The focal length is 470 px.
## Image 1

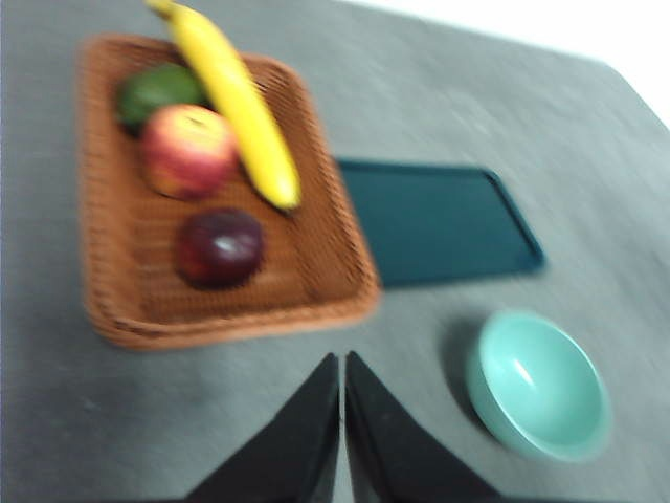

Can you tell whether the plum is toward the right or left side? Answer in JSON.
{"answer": "left"}
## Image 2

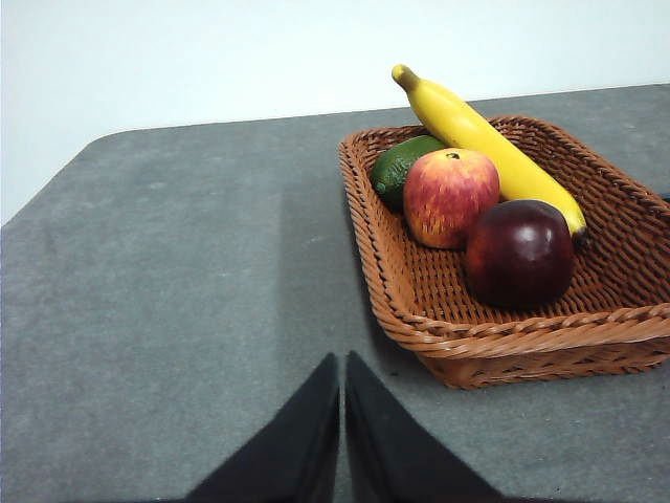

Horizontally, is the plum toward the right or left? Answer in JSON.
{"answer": "right"}
